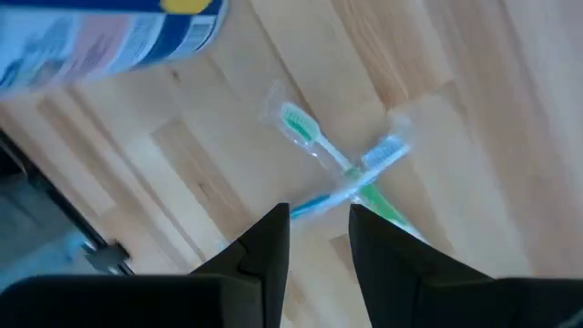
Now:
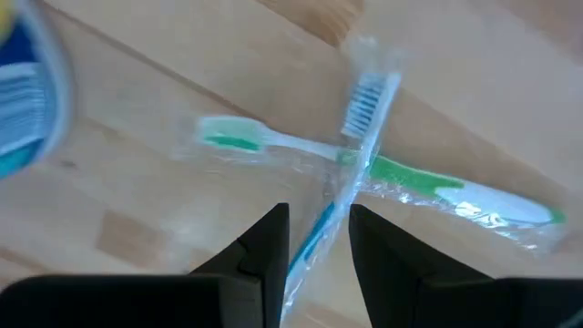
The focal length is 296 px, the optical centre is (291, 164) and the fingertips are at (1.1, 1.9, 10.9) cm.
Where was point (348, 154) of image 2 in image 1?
[356, 171]
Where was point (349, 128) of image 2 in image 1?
[366, 158]
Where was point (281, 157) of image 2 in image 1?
[319, 153]
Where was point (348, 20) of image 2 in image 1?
[401, 101]
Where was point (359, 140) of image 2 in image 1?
[368, 169]
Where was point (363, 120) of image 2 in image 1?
[376, 159]
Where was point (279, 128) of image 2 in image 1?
[326, 135]
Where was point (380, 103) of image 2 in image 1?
[392, 156]
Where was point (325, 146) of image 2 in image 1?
[346, 160]
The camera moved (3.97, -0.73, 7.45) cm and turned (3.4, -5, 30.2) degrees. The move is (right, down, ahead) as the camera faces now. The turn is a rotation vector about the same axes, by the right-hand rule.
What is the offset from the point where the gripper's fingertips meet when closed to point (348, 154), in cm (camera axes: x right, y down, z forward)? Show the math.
Same point in image 1: (356, 171)
Lens distortion: small
Corrected for the turn = (356, 171) rotated by (-3.4, 5, -30.2) degrees = (382, 147)
Parallax in x = 382 − 348 = 34 px
Pixels from centre = 382 − 291 = 91 px
Depth = (focal length × move right − pixels from centre × move ahead) ÷ parallax = (296 × 3.97 − 91 × 7.45) ÷ 34 = (1175.12 − 677.95) ÷ 34 = 497.17 ÷ 34 = 14.6 cm
Right of the camera = (x − centre x) × depth ÷ focal length = (348 − 291) × 14.6 ÷ 296 = 2.8 cm
Down from the camera = (y − centre y) × depth ÷ focal length = (154 − 164) × 14.6 ÷ 296 = -0.5 cm
From the fingertips = (right, down, depth) − fingertips = (2.8, -0.5, 14.6) − (1.1, 1.9, 10.9) = (1.7, -2.4, 3.7) cm
Would the fingertips close on that exact spot? no
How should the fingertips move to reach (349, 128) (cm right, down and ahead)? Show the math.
Same point in image 1: (366, 158)
Lens distortion: small
Corrected for the turn = (366, 158) rotated by (-3.4, 5, -30.2) degrees = (384, 130)
Parallax in x = 384 − 349 = 35 px
Pixels from centre = 384 − 291 = 93 px
Depth = (focal length × move right − pixels from centre × move ahead) ÷ parallax = (296 × 3.97 − 93 × 7.45) ÷ 35 = (1175.12 − 692.85) ÷ 35 = 482.27 ÷ 35 = 13.8 cm
Right of the camera = (x − centre x) × depth ÷ focal length = (349 − 291) × 13.8 ÷ 296 = 2.7 cm
Down from the camera = (y − centre y) × depth ÷ focal length = (128 − 164) × 13.8 ÷ 296 = -1.7 cm
From the fingertips = (right, down, depth) − fingertips = (2.7, -1.7, 13.8) − (1.1, 1.9, 10.9) = (1.6, -3.6, 2.9) cm
Would the fingertips close on that exact spot? no
